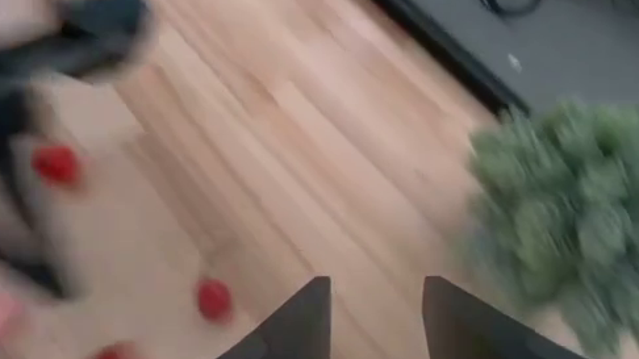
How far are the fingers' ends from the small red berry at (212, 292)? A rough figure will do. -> Approximately 17 cm
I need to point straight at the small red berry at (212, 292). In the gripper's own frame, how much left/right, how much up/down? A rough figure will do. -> Left by 9 cm; down by 7 cm
